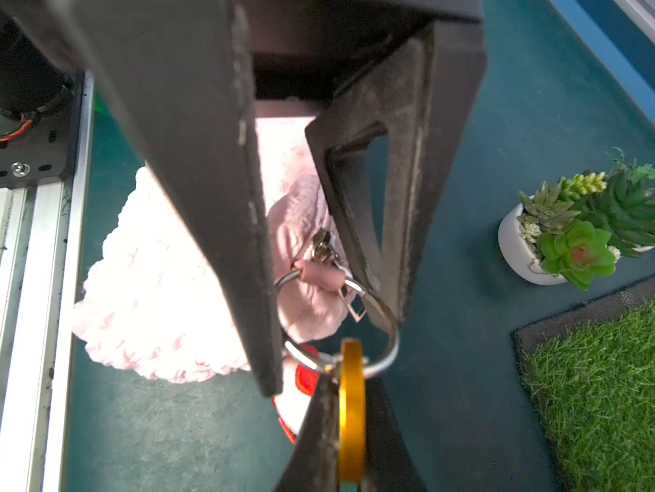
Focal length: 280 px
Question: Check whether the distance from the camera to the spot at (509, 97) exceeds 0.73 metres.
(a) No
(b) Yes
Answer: a

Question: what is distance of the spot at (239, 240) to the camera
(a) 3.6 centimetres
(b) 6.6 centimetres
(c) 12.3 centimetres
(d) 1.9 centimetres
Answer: b

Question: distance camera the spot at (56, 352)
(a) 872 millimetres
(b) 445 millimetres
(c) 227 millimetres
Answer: c

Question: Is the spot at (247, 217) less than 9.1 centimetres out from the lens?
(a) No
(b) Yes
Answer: b

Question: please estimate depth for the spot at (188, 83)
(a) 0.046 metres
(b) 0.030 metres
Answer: a

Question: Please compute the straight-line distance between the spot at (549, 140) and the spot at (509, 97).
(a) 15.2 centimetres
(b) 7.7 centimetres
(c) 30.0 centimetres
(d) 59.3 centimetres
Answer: b

